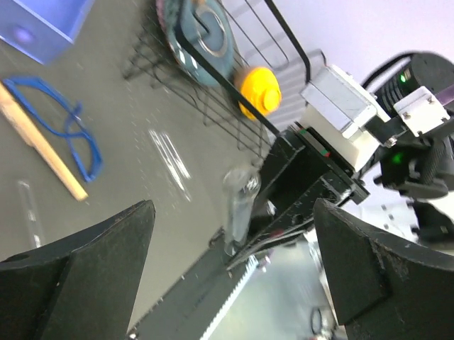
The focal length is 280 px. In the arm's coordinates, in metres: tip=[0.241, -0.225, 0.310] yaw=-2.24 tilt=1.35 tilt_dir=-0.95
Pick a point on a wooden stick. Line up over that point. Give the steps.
Wooden stick: at (10, 108)
Going straight down, the gripper lands at: (39, 238)
Error right in the image ~ -0.066 m
Error up in the image ~ 0.138 m
Image right, in the arm's axes = (cos(yaw), sin(yaw)) = (cos(-2.24), sin(-2.24)) = (-0.620, -0.784)
Image up, in the arm's axes = (-sin(yaw), cos(yaw)) = (0.784, -0.620)
Move = error right * image right + error up * image up = -0.066 * (-0.620, -0.784) + 0.138 * (0.784, -0.620) = (0.149, -0.034) m
New position = tip + move = (0.241, -0.225) + (0.149, -0.034) = (0.390, -0.259) m
Distance to move = sqrt(0.149**2 + (-0.034)**2) = 0.153 m
Lined up to begin with (within 0.02 m)? 0.153 >= 0.02, so no
